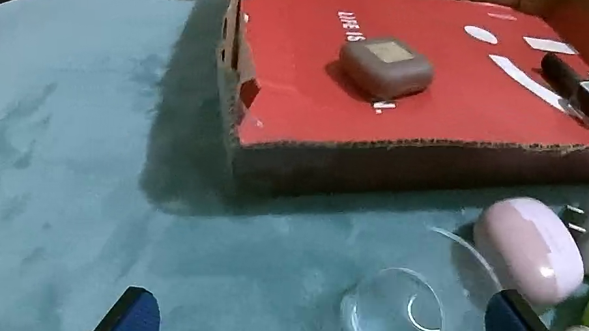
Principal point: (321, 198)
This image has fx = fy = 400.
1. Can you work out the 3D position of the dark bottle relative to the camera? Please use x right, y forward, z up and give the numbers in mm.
[188, 236, 64]
